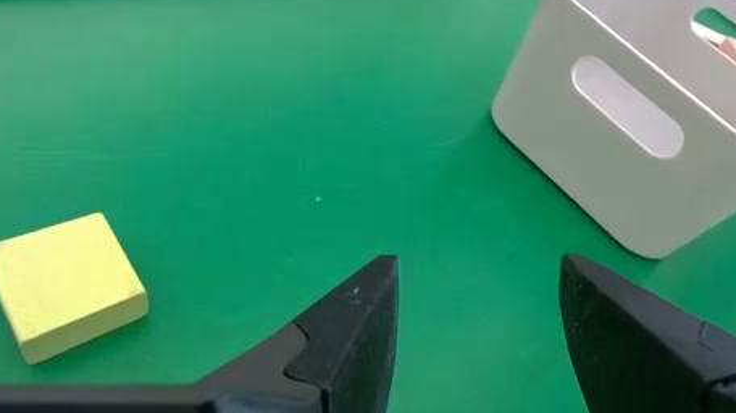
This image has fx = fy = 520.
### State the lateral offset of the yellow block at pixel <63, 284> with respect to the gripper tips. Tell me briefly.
Taken left-right from the claw, the yellow block at pixel <63, 284> is located 108 millimeters left.

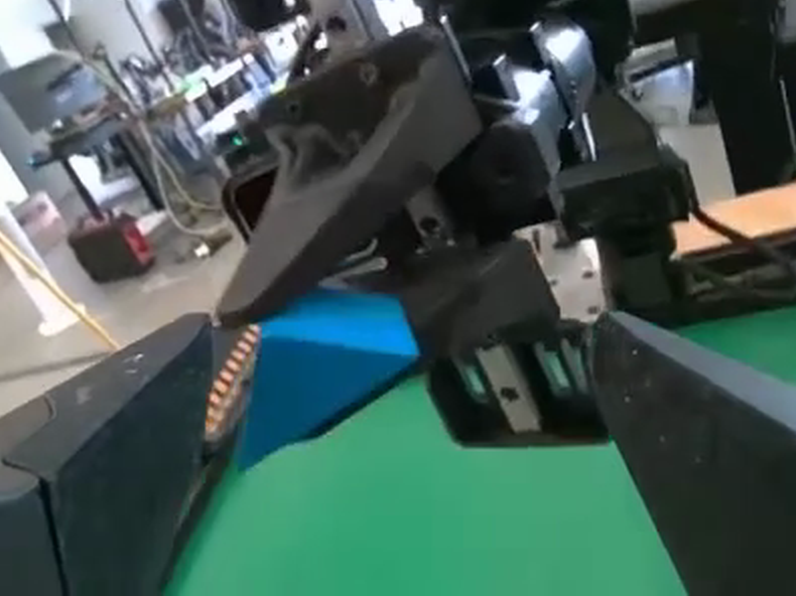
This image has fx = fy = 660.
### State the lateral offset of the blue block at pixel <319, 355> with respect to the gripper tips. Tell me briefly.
Taken left-right from the claw, the blue block at pixel <319, 355> is located 14 millimeters left.

